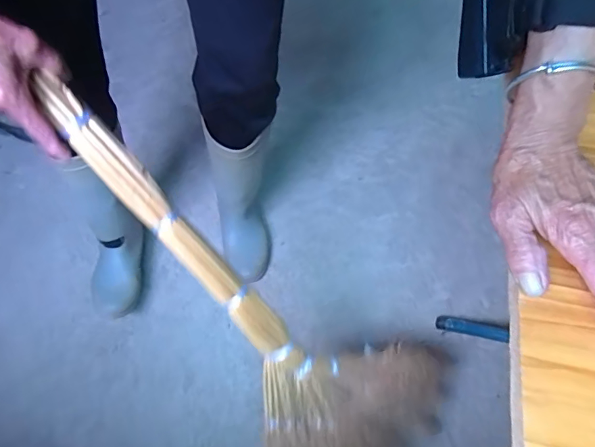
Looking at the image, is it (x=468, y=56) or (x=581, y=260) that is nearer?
(x=581, y=260)

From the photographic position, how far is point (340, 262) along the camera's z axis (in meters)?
0.908

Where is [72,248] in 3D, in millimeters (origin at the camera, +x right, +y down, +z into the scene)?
(-454, 51, 895)

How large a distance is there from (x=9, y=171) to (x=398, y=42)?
1.111 metres

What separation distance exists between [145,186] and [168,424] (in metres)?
0.483

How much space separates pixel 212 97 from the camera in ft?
2.059

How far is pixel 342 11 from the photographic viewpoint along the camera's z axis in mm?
1509

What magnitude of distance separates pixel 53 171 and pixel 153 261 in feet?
1.118

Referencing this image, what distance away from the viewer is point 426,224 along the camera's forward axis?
37.11 inches

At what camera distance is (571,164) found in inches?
11.01

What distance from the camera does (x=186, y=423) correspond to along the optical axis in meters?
0.752

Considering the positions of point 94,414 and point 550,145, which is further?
point 94,414

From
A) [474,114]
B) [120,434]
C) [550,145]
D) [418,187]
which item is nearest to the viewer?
[550,145]

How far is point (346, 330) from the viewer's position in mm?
819

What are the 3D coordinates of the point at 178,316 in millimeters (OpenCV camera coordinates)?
(-225, 178, 836)

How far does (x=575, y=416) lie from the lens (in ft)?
0.786

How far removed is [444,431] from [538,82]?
648mm

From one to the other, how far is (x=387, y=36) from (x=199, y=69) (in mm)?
958

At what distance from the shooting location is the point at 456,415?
29.79 inches

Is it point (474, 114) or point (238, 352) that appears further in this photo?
point (474, 114)

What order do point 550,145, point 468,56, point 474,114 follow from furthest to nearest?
point 474,114 → point 468,56 → point 550,145

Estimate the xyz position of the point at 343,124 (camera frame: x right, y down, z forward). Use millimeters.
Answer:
(114, -245, 1123)

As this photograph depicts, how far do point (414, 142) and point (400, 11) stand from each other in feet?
2.197
